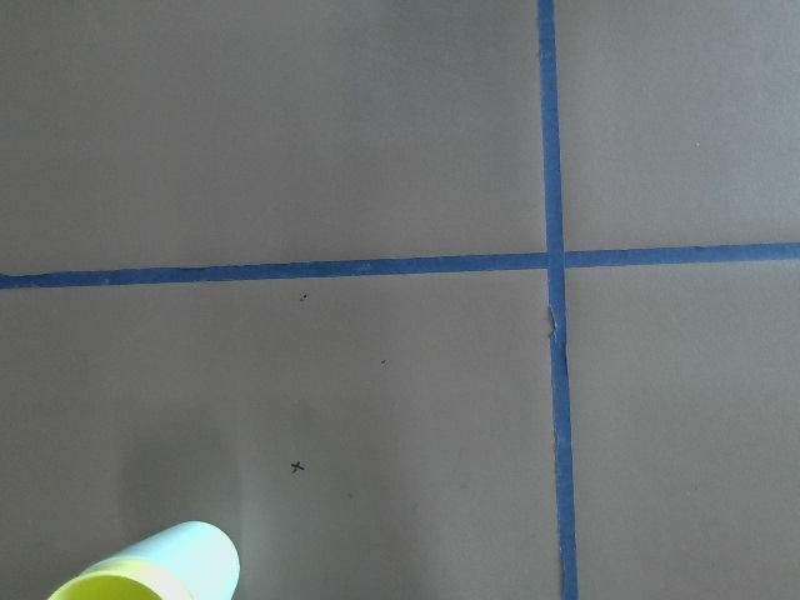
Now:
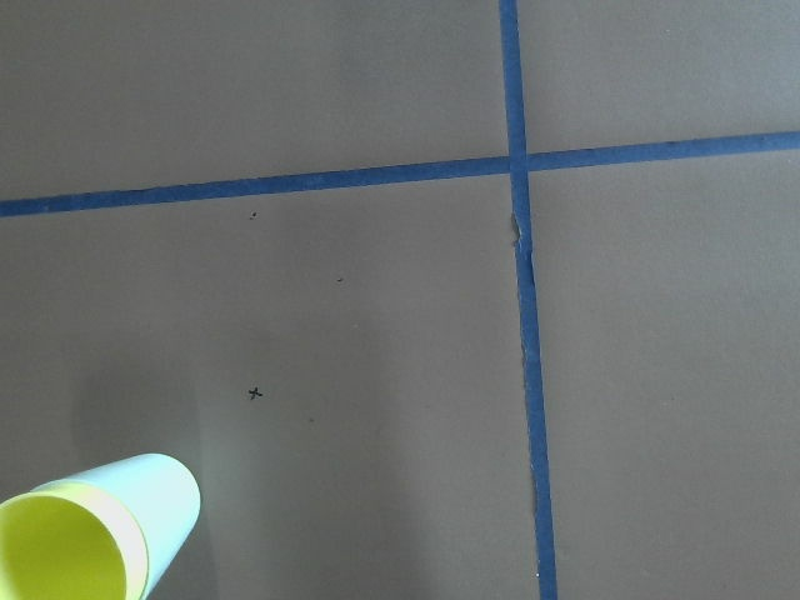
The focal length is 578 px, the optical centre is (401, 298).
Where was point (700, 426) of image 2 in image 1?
[721, 517]
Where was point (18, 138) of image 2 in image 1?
[83, 213]
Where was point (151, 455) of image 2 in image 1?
[195, 523]
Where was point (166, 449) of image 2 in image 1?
[209, 517]
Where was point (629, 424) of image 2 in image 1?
[654, 512]
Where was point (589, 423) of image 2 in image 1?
[616, 509]
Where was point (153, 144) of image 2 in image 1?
[212, 226]
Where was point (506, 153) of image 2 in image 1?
[545, 249]
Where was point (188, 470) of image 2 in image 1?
[229, 539]
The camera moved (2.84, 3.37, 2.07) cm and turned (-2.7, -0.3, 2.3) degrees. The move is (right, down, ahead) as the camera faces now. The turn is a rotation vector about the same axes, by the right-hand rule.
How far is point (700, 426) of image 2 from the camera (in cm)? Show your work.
Same point in image 1: (721, 517)
Lens distortion: small
Corrected for the turn = (721, 517) rotated by (2.7, 0.3, -2.3) degrees = (728, 474)
Shift in y = 474 − 426 = 48 px
Pixels from centre = 474 − 298 = 176 px
Depth = (focal length × move down − pixels from centre × move ahead) / shift = (578 × 3.37 − 176 × 2.07) / 48 = (1947.86 − 364.32) / 48 = 1583.54 / 48 = 33.0 cm
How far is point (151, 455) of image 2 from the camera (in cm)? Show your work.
Same point in image 1: (195, 523)
Lens distortion: small
Corrected for the turn = (195, 523) rotated by (2.7, 0.3, -2.3) degrees = (210, 500)
Shift in x = 210 − 151 = 59 px
Pixels from centre = 210 − 401 = -191 px
Depth = (focal length × move right − pixels from centre × move ahead) / shift = (578 × 2.84 − (-191) × 2.07) / 59 = (1641.52 − (-395.37)) / 59 = 2036.89 / 59 = 34.5 cm
